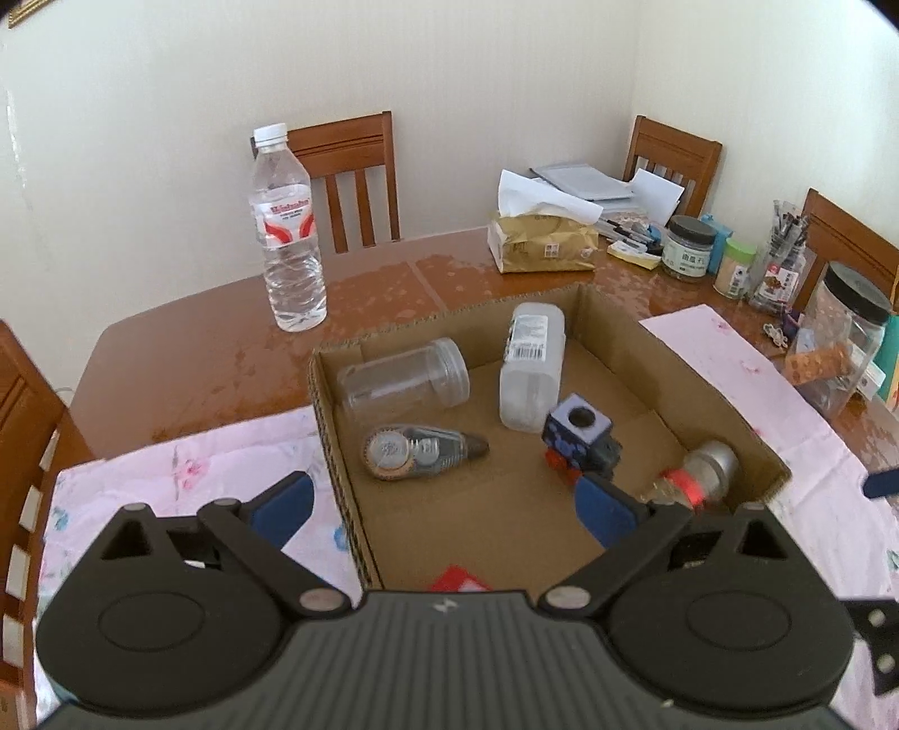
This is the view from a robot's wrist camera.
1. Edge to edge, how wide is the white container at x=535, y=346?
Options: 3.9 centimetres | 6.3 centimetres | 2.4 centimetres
3.9 centimetres
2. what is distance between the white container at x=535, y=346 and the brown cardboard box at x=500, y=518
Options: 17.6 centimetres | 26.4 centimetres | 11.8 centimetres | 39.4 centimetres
11.8 centimetres
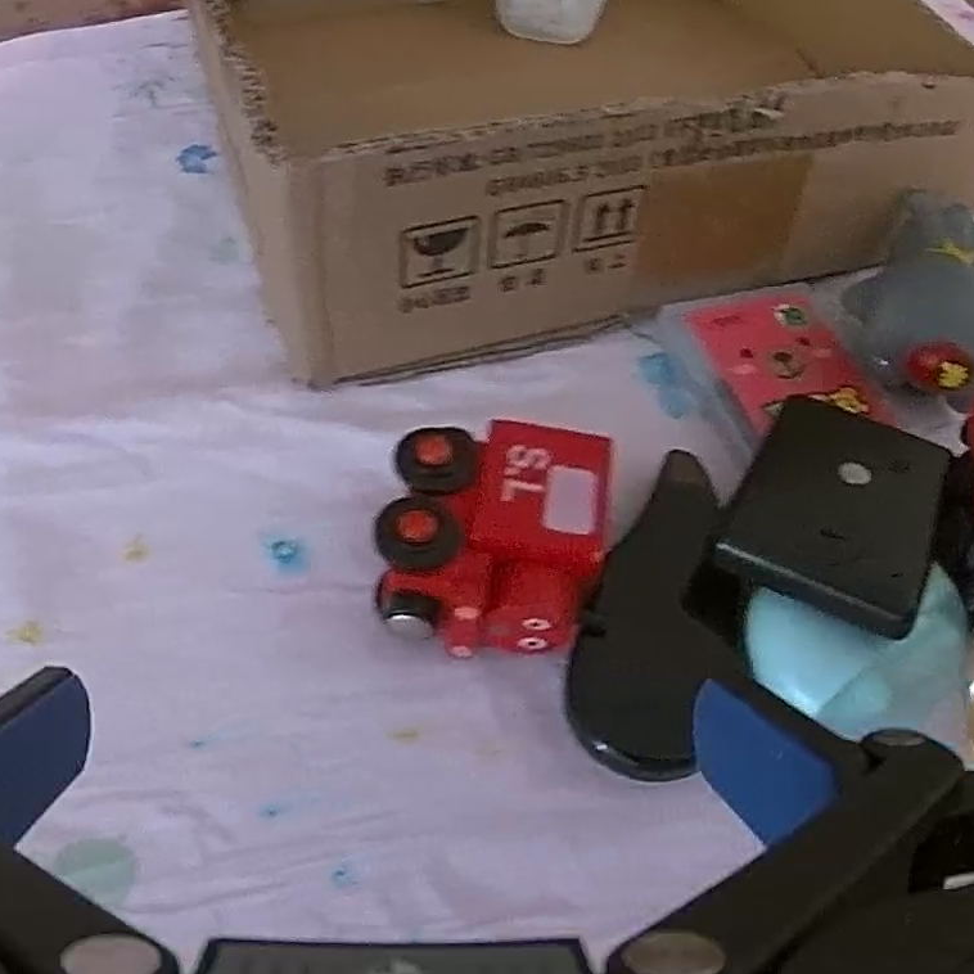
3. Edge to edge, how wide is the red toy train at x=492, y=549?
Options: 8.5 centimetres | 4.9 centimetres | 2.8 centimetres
4.9 centimetres
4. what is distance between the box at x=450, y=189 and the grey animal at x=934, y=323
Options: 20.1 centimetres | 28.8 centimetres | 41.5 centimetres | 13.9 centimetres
13.9 centimetres
